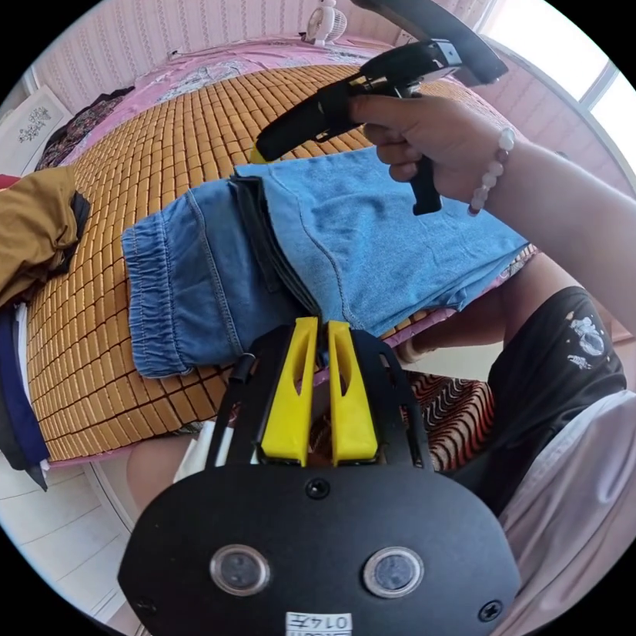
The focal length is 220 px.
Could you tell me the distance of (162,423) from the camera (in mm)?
190

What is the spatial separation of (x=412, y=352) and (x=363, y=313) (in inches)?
22.75

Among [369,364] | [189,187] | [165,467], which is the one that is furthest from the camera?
[189,187]

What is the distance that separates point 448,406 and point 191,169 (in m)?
0.529

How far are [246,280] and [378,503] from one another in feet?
0.639

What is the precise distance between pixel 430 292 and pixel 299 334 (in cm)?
18.0

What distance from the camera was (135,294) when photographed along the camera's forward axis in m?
0.173

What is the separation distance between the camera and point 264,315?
199 mm

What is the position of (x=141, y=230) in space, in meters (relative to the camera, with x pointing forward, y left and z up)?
(0.181, 0.195, 0.095)

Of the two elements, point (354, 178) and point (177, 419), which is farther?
point (354, 178)

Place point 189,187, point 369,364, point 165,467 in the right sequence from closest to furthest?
point 369,364, point 165,467, point 189,187

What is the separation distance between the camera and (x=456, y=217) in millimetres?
255

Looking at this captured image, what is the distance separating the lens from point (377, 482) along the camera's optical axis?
46 mm

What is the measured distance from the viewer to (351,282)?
8.39 inches

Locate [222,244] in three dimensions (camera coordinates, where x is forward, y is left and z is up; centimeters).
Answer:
(19.8, 9.6, 7.3)

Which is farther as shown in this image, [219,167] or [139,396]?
[219,167]

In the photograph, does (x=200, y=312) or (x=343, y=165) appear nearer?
(x=200, y=312)

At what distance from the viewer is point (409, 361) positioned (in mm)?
723

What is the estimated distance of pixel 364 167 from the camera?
261 mm

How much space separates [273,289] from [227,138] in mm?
320

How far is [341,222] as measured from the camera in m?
0.230

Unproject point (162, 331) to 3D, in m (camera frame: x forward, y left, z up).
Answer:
(0.170, 0.143, -0.012)

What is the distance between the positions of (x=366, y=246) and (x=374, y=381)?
0.181 metres
